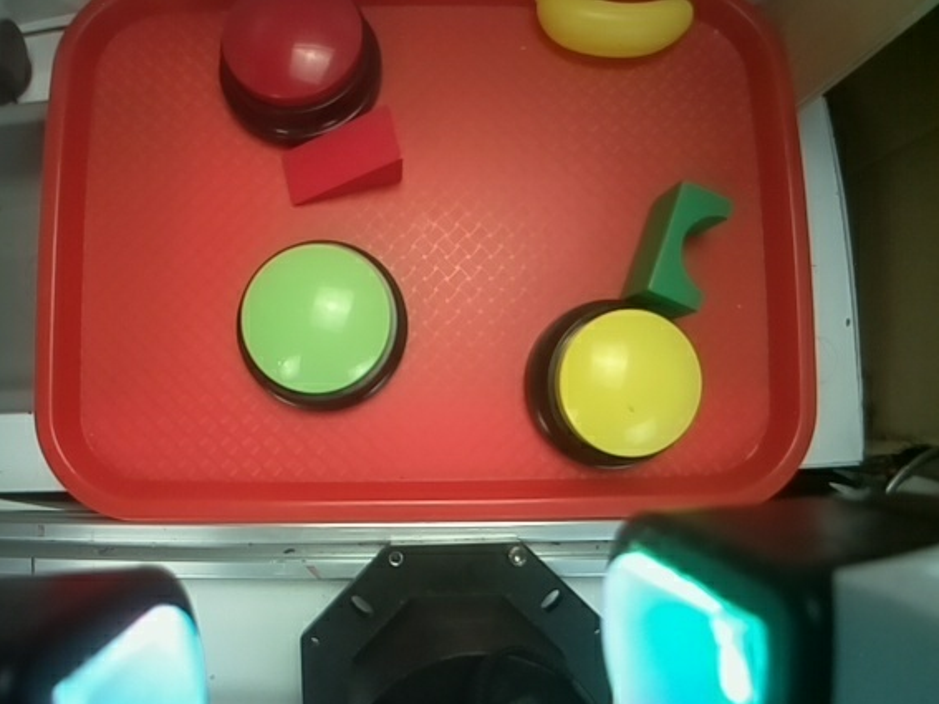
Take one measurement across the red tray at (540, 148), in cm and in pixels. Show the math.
Actual span ≈ 40.7 cm
Edges: (42, 260), (807, 260)
Span in pixels = 807 − 42 = 765 px
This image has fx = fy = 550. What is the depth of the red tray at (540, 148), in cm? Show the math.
Depth = focal length × actual span ÷ span in pixels = 550 × 40.7 ÷ 765 = 29.3 cm
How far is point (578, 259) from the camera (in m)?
0.294
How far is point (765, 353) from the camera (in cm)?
29.6
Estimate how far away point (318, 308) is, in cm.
25.5
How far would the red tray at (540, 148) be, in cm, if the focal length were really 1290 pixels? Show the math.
Depth = focal length × actual span ÷ span in pixels = 1290 × 40.7 ÷ 765 = 68.6 cm
